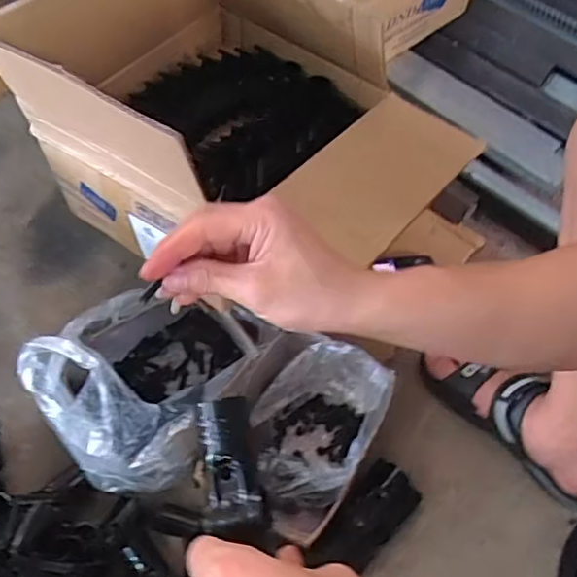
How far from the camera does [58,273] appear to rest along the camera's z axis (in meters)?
0.846

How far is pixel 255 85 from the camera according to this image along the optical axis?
2.623ft

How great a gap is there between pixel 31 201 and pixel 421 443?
0.634 meters

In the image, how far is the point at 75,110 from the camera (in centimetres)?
58.3

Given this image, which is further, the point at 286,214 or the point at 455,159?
the point at 455,159

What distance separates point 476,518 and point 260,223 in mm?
498

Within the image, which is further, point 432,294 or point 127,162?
point 127,162

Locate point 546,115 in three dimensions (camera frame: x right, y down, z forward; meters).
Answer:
(0.389, -0.261, 0.917)

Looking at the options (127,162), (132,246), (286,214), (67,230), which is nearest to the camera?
(286,214)

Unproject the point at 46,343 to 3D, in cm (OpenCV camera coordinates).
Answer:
(-25.8, 5.9, 64.8)

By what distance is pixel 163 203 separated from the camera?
62.4 centimetres

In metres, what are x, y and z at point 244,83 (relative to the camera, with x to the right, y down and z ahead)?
(-0.058, -0.269, 0.802)

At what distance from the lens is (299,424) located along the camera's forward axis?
73.6 centimetres

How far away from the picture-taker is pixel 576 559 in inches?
27.52

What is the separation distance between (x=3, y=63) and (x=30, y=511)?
17.15 inches

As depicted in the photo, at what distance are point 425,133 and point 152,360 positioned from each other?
434 millimetres

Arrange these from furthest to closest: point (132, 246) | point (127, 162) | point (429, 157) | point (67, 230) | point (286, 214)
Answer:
1. point (67, 230)
2. point (132, 246)
3. point (429, 157)
4. point (127, 162)
5. point (286, 214)

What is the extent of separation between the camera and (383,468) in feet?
2.204

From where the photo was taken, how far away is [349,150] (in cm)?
67.8

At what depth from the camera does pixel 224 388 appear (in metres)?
0.658

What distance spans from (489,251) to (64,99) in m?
0.595

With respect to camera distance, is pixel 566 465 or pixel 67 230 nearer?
pixel 566 465

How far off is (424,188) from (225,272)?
0.352m
